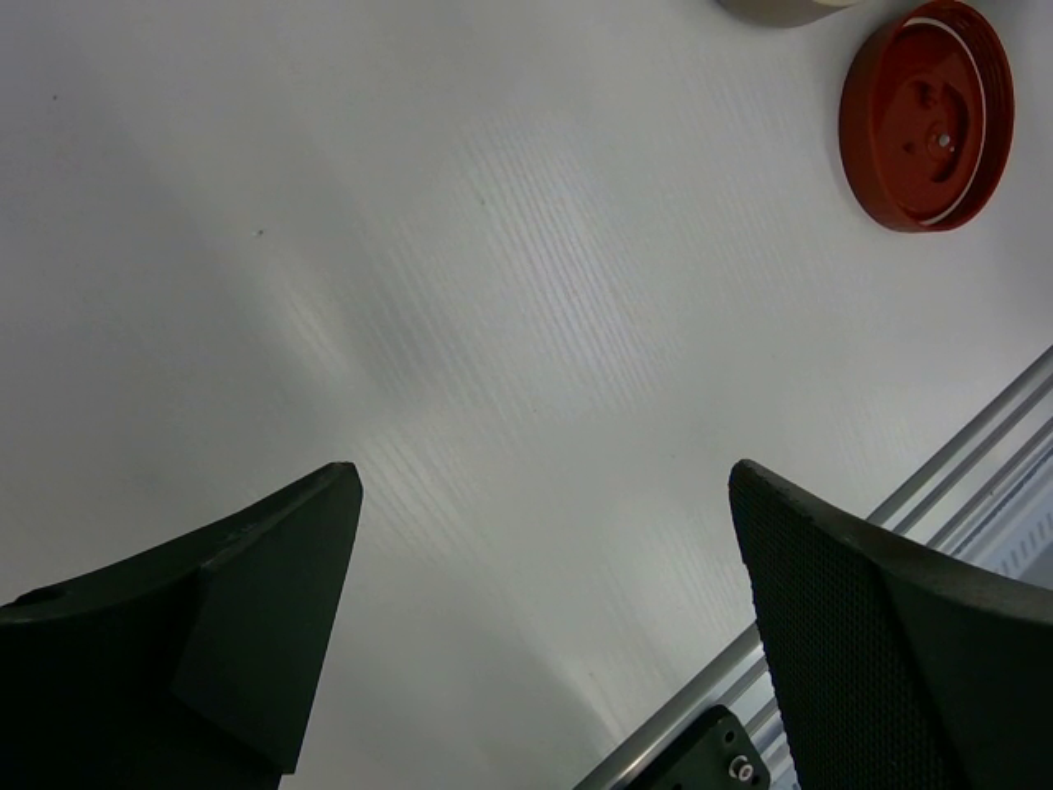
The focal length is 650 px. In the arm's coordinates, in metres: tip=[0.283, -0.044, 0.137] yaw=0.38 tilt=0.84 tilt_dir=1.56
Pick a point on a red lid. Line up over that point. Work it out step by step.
Red lid: at (927, 99)
Spot straight below the gripper: (422, 411)
Gap right in the image ≈ 0.280 m
Gap up in the image ≈ 0.157 m
Image right, in the arm's axes = (cos(yaw), sin(yaw)) = (cos(0.38), sin(0.38)) = (0.929, 0.371)
Image up, in the arm's axes = (-sin(yaw), cos(yaw)) = (-0.371, 0.929)
Move = gap right × image right + gap up × image up = 0.280 × (0.929, 0.371) + 0.157 × (-0.371, 0.929) = (0.202, 0.250) m
Goal = tip + move = (0.283, -0.044) + (0.202, 0.250) = (0.485, 0.206) m
Distance to move = √(0.202² + 0.250²) = 0.321 m
Lined up before the move (within 0.02 m)? 0.321 ≥ 0.02, so no
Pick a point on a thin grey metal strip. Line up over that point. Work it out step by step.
Thin grey metal strip: at (945, 489)
Spot straight below the gripper: (422, 411)
Gap right in the image ≈ 0.343 m
Gap up in the image ≈ -0.071 m
Image right, in the arm's axes = (cos(yaw), sin(yaw)) = (cos(0.38), sin(0.38)) = (0.929, 0.371)
Image up, in the arm's axes = (-sin(yaw), cos(yaw)) = (-0.371, 0.929)
Move = gap right × image right + gap up × image up = 0.343 × (0.929, 0.371) + (-0.071) × (-0.371, 0.929) = (0.345, 0.061) m
Goal = tip + move = (0.283, -0.044) + (0.345, 0.061) = (0.628, 0.017) m
Distance to move = √(0.345² + 0.061²) = 0.350 m
Lined up before the move (within 0.02 m)? 0.350 ≥ 0.02, so no
